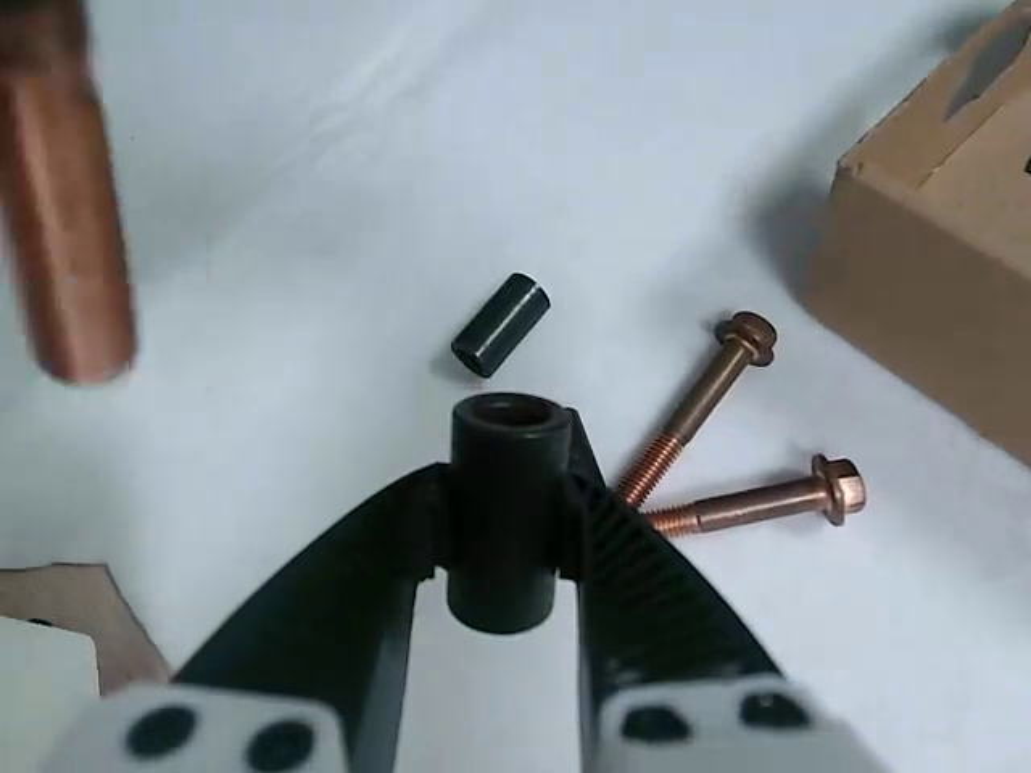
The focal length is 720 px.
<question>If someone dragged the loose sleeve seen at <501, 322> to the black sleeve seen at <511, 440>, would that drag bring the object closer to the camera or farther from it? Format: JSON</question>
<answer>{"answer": "closer"}</answer>
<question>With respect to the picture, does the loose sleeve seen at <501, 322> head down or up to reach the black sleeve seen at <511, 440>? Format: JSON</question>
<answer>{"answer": "down"}</answer>
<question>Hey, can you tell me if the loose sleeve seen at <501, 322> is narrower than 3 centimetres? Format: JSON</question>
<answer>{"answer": true}</answer>
